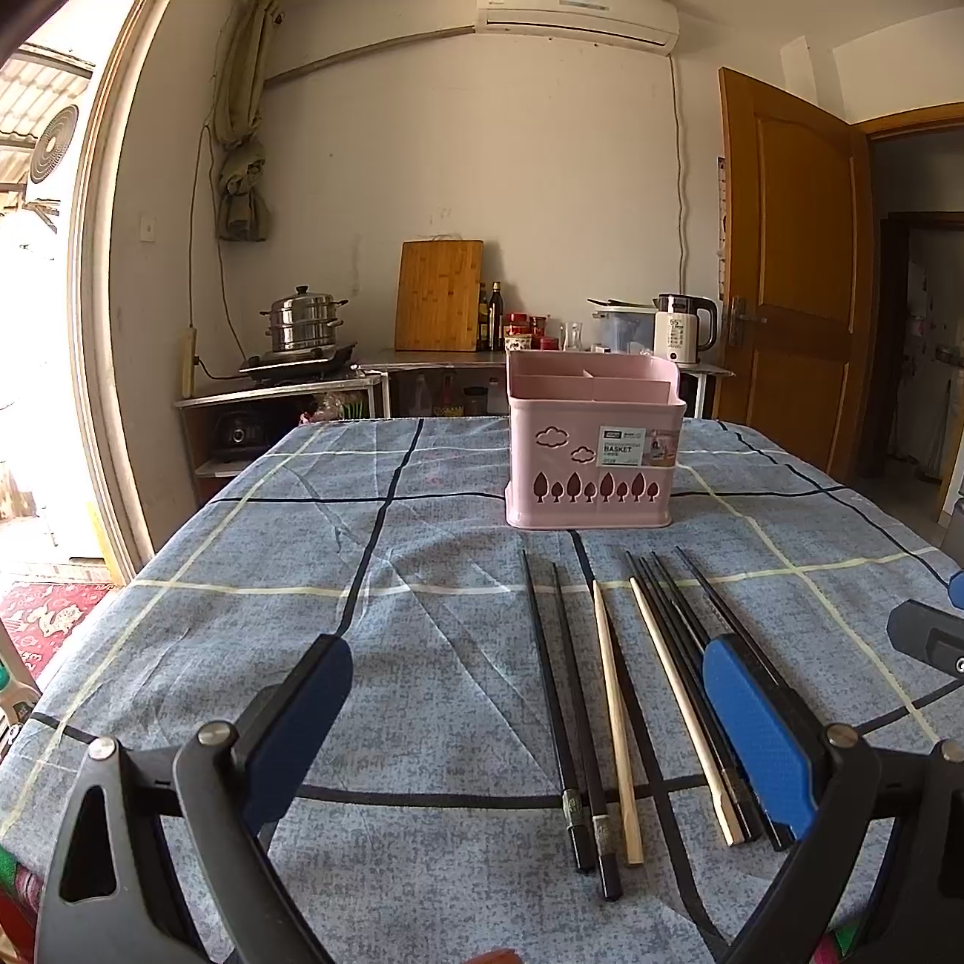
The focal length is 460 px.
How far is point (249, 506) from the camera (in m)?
0.400
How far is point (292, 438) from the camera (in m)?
0.610
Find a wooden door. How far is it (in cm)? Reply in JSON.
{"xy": [791, 276], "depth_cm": 130.9}
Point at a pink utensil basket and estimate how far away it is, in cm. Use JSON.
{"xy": [592, 453], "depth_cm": 36.2}
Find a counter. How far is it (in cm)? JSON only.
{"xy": [441, 360], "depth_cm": 131.9}
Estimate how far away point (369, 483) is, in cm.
45.2
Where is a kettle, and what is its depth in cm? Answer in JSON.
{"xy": [684, 326], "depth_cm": 127.6}
